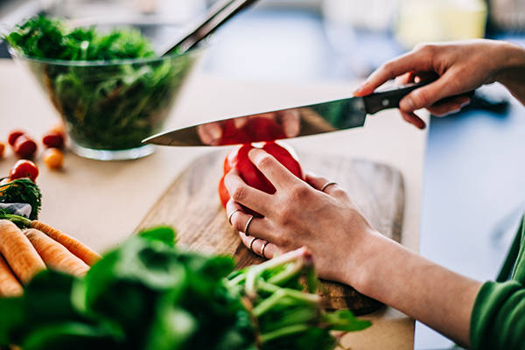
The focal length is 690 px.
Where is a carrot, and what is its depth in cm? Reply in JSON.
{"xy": [68, 242], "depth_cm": 70.4}
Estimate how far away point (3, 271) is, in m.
0.65
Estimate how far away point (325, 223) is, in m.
0.70
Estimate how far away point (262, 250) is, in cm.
72.8
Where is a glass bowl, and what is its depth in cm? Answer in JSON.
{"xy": [115, 95], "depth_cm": 84.8}
